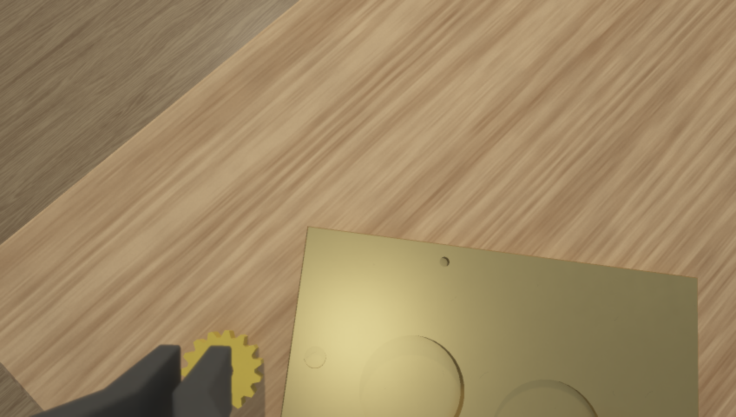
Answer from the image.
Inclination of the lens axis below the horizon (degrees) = 77°
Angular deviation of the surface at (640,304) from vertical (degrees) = 90°
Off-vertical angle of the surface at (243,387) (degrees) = 90°
